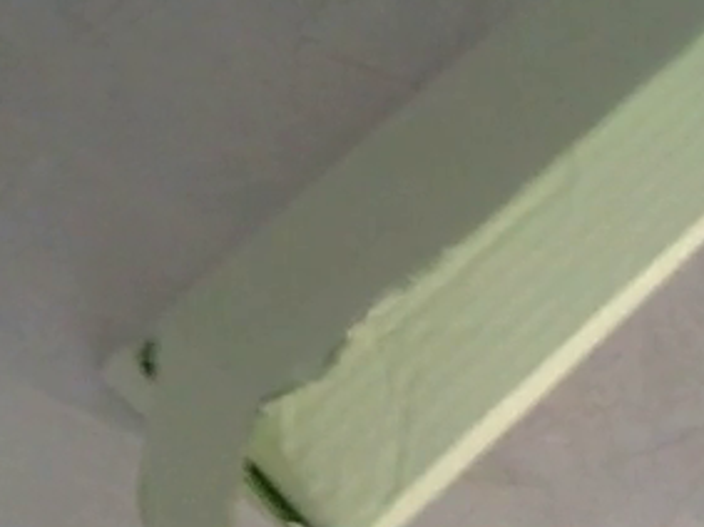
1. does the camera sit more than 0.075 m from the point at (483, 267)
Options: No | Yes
Yes
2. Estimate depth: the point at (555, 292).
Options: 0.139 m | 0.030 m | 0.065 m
0.139 m
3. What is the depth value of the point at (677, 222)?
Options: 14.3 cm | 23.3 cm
14.3 cm
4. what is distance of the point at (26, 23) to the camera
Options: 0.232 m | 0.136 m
0.232 m
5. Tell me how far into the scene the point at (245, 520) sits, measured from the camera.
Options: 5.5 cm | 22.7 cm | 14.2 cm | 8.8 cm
22.7 cm
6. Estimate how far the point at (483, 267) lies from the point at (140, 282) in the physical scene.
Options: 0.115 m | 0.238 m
0.115 m
